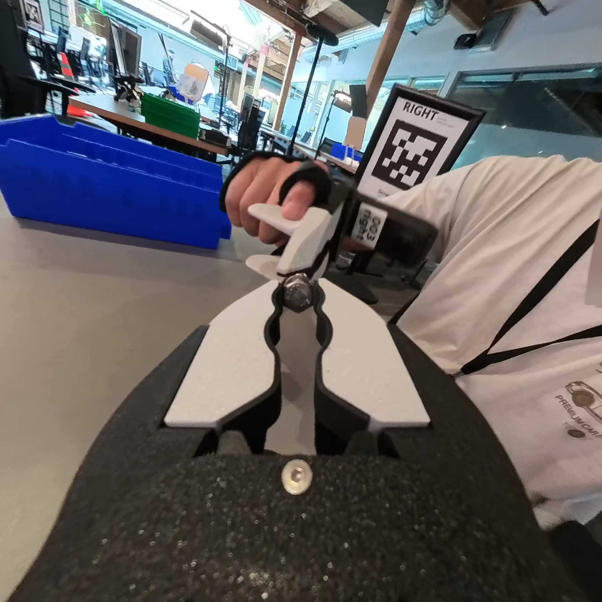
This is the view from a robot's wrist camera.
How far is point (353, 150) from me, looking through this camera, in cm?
248.6 centimeters

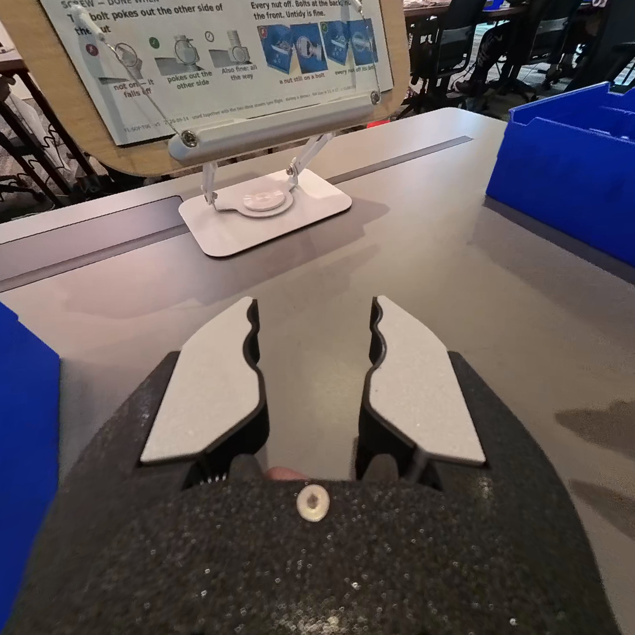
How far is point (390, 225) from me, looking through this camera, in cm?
35.9 centimeters

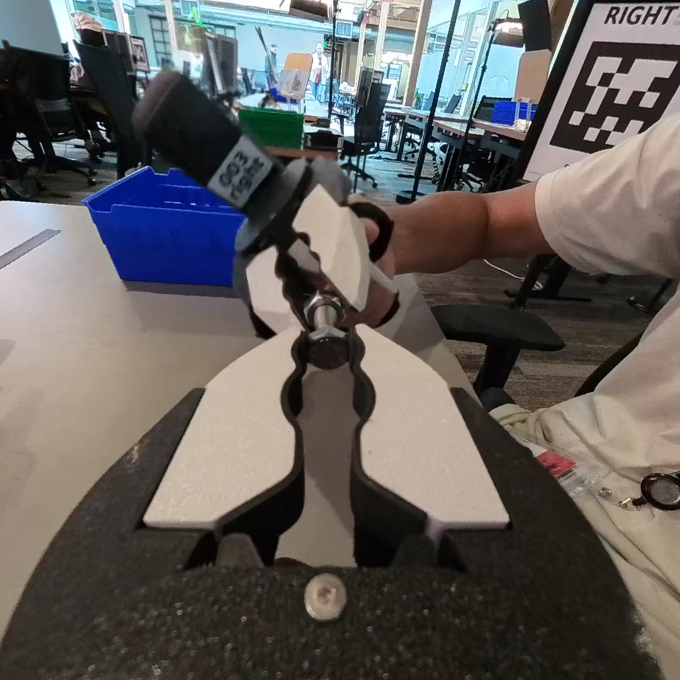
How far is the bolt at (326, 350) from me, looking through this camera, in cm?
12.6 centimeters

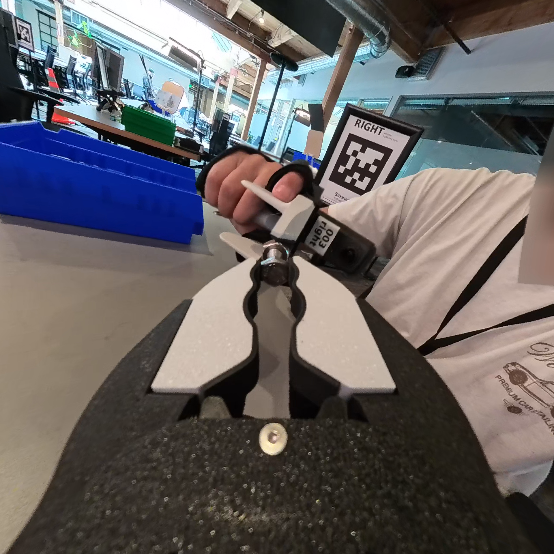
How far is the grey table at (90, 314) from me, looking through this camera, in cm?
24.8 centimeters

